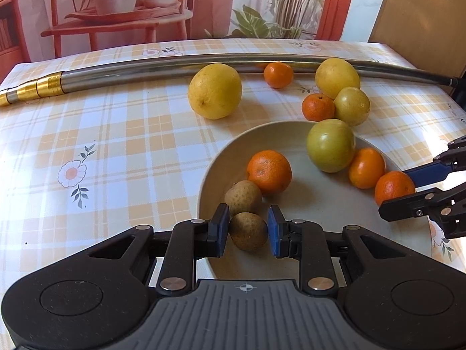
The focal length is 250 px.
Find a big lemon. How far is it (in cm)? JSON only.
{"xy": [215, 89], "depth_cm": 23.0}
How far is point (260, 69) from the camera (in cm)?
32.7
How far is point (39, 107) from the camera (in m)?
0.237
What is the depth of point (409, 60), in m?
0.584
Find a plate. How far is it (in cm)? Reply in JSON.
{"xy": [317, 196], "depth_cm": 20.8}
